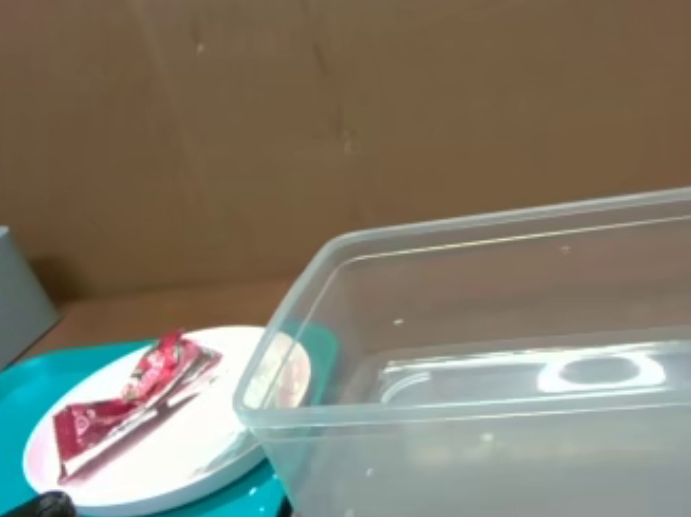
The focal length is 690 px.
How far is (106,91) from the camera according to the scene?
63.4cm

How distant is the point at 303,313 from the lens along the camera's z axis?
0.369 metres

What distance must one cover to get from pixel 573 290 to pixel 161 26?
1.334 ft

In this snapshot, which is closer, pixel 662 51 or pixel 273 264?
pixel 662 51

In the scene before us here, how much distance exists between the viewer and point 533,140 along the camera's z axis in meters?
0.572

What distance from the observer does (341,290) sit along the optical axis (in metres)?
0.418

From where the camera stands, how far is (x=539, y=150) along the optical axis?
57.5 cm

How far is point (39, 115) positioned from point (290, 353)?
44.2cm

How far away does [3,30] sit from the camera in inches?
24.80

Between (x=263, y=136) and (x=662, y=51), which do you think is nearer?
(x=662, y=51)

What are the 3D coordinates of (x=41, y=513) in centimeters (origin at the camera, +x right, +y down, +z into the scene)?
(-3.8, 3.2, 8.9)

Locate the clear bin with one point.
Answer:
(664, 359)

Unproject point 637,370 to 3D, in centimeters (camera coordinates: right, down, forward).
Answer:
(17.5, 6.7, 39.6)

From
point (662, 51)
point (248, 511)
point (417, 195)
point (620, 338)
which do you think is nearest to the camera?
point (248, 511)

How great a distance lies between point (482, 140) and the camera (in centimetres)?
58.2

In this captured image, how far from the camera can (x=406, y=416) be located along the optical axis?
0.262m

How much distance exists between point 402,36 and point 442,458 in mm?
388

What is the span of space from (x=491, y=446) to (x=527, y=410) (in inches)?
0.95
